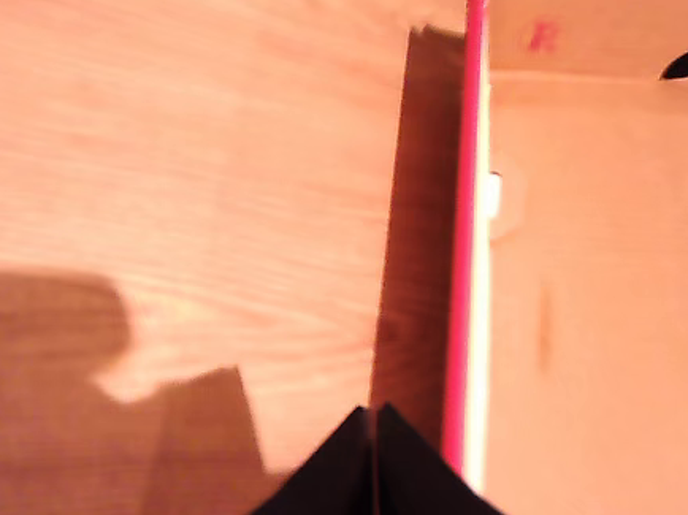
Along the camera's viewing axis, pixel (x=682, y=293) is 0.276 metres out.
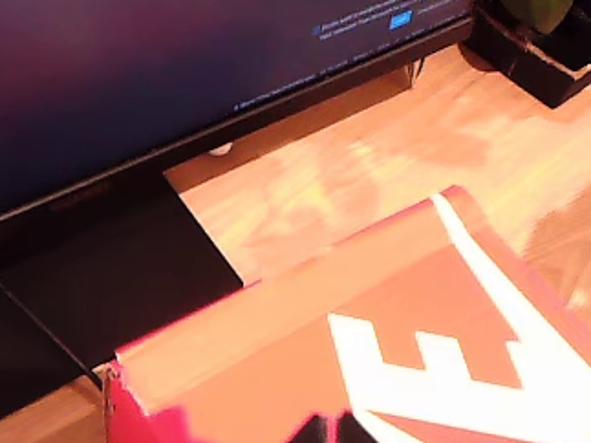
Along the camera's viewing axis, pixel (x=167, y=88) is 0.397 metres out.
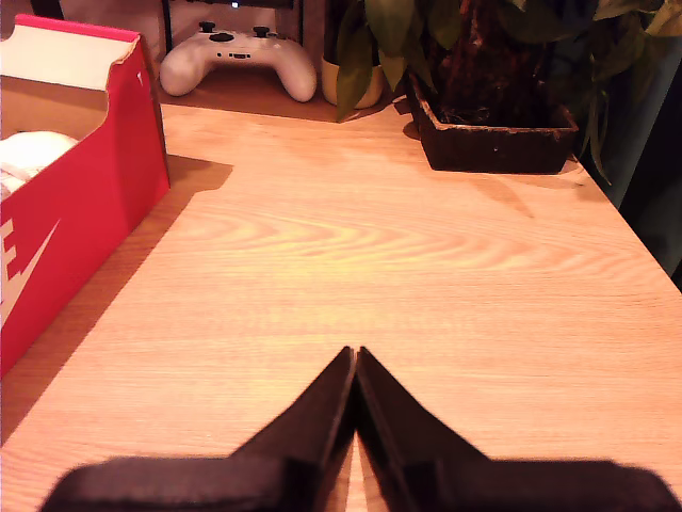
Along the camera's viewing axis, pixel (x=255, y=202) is 0.364 metres out.
